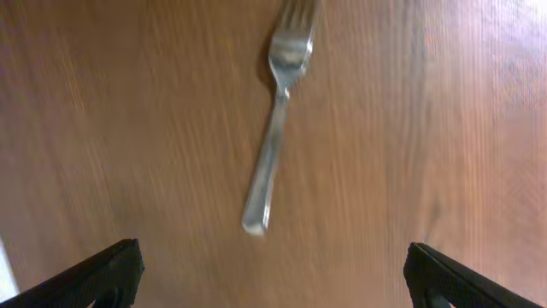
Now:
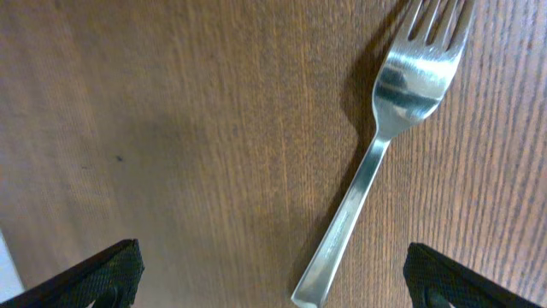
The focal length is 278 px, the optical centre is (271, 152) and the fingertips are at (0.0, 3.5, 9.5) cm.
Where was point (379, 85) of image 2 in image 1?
[272, 57]
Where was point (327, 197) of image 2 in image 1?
[257, 140]
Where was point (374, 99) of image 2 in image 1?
[272, 66]
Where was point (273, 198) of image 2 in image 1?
[221, 149]
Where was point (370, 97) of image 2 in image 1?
[269, 66]
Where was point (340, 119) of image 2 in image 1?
[258, 86]
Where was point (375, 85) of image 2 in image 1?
[270, 57]
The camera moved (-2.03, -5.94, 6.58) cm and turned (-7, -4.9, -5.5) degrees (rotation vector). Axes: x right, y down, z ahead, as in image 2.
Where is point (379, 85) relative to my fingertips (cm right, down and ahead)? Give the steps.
In image 1: (272, 57)
Lens distortion: small
Corrected for the turn = (272, 57) rotated by (7, 4.9, 5.5) degrees = (308, 18)
Parallax in x = 308 - 379 = -71 px
Pixels from centre = 308 - 271 = 37 px
Depth = (focal length * move right - pixels from centre * move ahead) / parallax = (278 * (-2.03) - 37 * 6.58) / (-71) = (-564.34 - 243.46) / (-71) = -807.8 / (-71) = 11.4 cm
Right of the camera = (x - centre x) * depth / focal length = (379 - 271) * 11.4 / 278 = 4.4 cm
Down from the camera = (y - centre y) * depth / focal length = (85 - 152) * 11.4 / 278 = -2.7 cm
Offset = (right, down, depth) - fingertips = (4.4, -2.7, 11.4) - (0.0, 3.5, 9.5) = (4.4, -6.2, 1.9) cm
Between the fingers? no
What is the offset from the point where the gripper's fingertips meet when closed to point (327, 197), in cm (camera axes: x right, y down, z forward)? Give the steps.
In image 1: (257, 140)
Lens distortion: small
Corrected for the turn = (257, 140) rotated by (7, 4.9, 5.5) degrees = (284, 106)
Parallax in y = 106 - 197 = -91 px
Pixels from centre = 106 - 152 = -46 px
Depth = (focal length * move down - pixels from centre * move ahead) / parallax = (278 * (-5.94) - (-46) * 6.58) / (-91) = (-1651.32 - (-302.68)) / (-91) = -1348.64 / (-91) = 14.8 cm
Right of the camera = (x - centre x) * depth / focal length = (327 - 271) * 14.8 / 278 = 3.0 cm
Down from the camera = (y - centre y) * depth / focal length = (197 - 152) * 14.8 / 278 = 2.4 cm
Offset = (right, down, depth) - fingertips = (3.0, 2.4, 14.8) - (0.0, 3.5, 9.5) = (3.0, -1.1, 5.3) cm
Between the fingers? no
